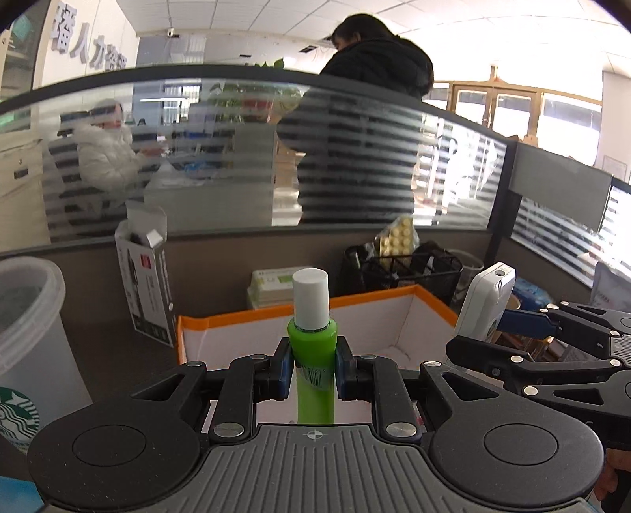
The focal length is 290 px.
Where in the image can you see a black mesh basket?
[406, 268]

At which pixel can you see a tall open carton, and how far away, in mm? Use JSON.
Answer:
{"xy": [148, 276], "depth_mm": 302}

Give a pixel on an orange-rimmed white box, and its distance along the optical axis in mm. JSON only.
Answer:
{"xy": [355, 306], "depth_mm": 336}

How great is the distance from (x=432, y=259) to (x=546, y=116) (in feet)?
13.424

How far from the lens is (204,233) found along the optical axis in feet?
1.215

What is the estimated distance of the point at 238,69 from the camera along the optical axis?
285 millimetres

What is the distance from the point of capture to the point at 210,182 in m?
0.346

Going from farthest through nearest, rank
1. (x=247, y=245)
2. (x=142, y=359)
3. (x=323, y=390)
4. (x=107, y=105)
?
(x=247, y=245) > (x=142, y=359) > (x=107, y=105) > (x=323, y=390)

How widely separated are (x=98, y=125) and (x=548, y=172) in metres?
0.776

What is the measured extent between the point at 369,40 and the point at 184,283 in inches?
32.45

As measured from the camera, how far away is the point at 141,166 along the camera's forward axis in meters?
0.300

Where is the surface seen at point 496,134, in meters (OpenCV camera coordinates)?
(0.377, -0.289, 0.483)

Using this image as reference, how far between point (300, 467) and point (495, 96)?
4.931 meters

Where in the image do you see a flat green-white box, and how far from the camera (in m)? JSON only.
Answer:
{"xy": [272, 284], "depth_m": 0.401}

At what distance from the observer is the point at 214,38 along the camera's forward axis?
3300 millimetres

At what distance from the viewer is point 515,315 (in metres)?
0.177

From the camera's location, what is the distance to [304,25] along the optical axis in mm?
3097

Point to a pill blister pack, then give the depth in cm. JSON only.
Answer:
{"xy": [396, 241], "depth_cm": 47.7}

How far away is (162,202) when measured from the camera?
333 millimetres

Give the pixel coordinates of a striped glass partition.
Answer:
(316, 158)

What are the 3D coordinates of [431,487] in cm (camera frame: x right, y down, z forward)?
(2.2, 4.1, 4.2)

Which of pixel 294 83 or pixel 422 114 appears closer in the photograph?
pixel 294 83

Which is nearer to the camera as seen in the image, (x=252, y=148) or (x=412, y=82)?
(x=252, y=148)
